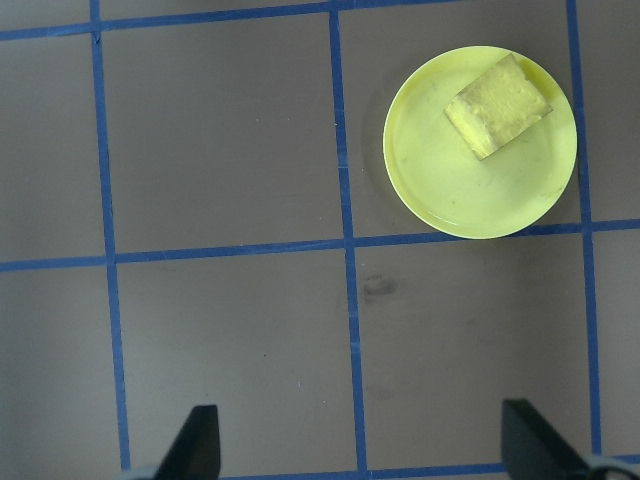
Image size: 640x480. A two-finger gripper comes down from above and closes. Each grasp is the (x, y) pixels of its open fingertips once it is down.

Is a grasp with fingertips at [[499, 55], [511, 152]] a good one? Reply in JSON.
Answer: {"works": true}

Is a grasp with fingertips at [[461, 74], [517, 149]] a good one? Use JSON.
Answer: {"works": true}

